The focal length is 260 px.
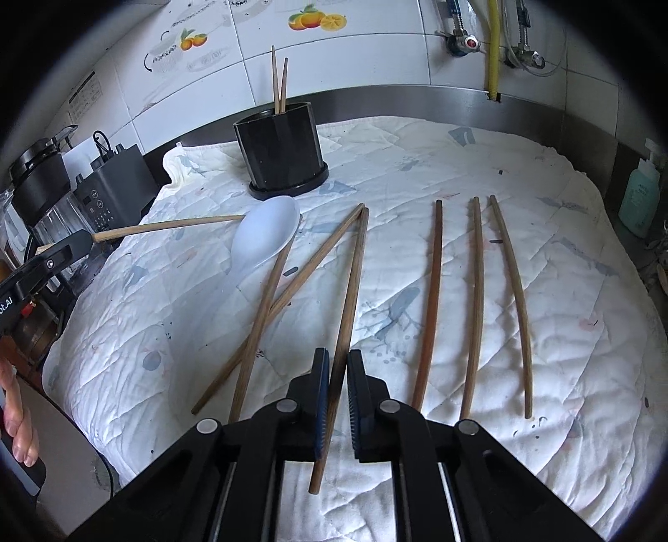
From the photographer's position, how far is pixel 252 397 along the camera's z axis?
0.14 metres

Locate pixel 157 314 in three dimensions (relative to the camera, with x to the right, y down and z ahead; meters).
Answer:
(-0.172, 0.025, 0.204)

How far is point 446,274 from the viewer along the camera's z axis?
0.18m

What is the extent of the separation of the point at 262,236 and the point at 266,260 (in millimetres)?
37

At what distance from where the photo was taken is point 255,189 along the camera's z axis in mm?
320

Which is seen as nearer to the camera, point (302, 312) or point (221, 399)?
point (221, 399)

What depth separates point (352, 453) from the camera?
11.0 centimetres

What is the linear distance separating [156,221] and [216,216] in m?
0.17

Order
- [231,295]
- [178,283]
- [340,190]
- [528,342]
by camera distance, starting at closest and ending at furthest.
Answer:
[528,342], [231,295], [178,283], [340,190]

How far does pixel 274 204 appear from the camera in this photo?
0.25m

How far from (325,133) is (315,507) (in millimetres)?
499

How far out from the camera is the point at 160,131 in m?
0.41

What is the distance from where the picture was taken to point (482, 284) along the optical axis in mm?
161

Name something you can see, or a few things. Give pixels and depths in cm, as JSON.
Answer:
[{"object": "spoon", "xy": [267, 236], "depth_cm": 24.1}]

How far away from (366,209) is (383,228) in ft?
0.12

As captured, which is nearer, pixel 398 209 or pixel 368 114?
pixel 398 209

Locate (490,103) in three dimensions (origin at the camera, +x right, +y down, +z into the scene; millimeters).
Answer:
(283, -339, 311)

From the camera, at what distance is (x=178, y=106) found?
0.37 meters
